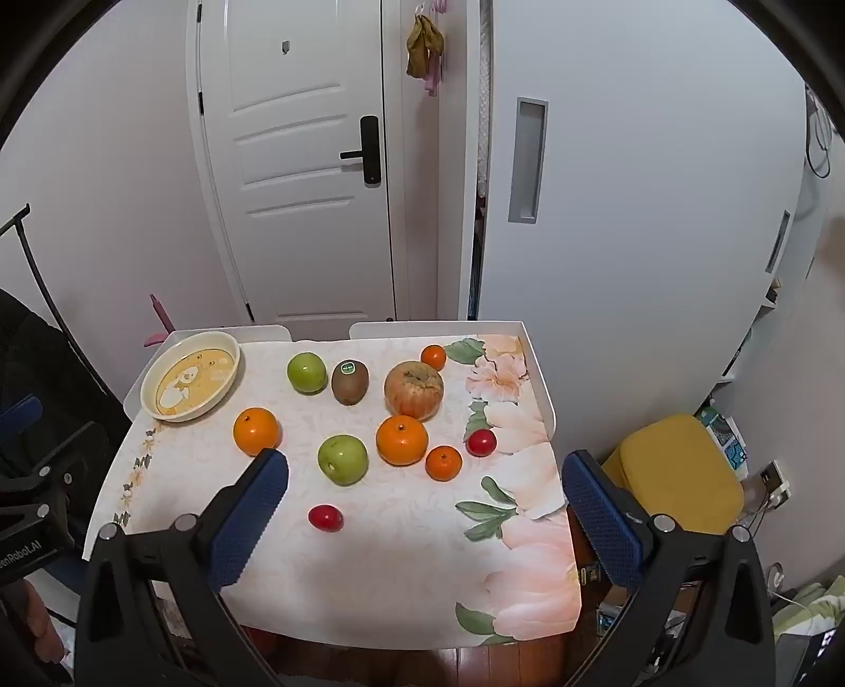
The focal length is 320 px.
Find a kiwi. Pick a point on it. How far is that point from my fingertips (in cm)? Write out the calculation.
Where the fingertips would meet: at (426, 449), depth ≈ 12.9 cm
Kiwi: at (350, 378), depth ≈ 40.8 cm
Forward = object depth - fingertip depth = 40.8 - 12.9 = 27.9 cm
Right of the fingertips ≈ -9.4 cm
Down from the fingertips ≈ -1.4 cm
Total distance = sqrt(forward^2 + right^2 + down^2) = sqrt(27.9^2 + (-9.4)^2 + (-1.4)^2) = 29.5 cm
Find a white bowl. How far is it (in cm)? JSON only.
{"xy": [206, 340], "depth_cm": 48.6}
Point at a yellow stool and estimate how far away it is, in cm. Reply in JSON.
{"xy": [670, 463], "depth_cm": 63.4}
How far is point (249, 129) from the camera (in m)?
0.886
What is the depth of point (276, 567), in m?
0.254
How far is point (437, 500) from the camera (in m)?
0.318
